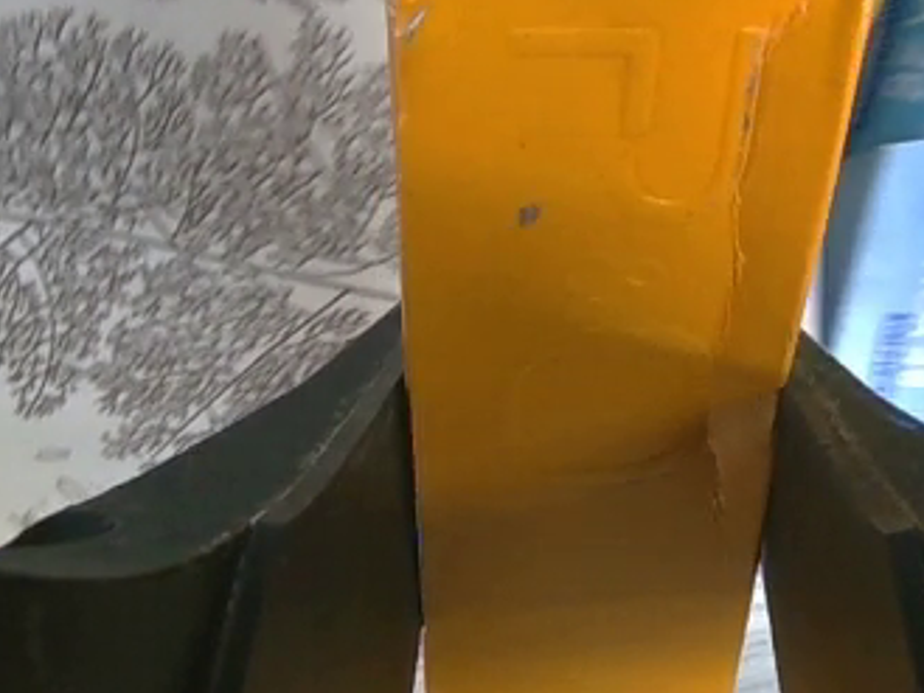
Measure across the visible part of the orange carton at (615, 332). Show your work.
Actual size ≈ 3.8 cm
Opposite edges: (405, 332), (796, 332)
Apparent size = 796 - 405 = 391 px
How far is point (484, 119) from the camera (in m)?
0.09
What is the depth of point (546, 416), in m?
0.11
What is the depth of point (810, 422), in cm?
10.2
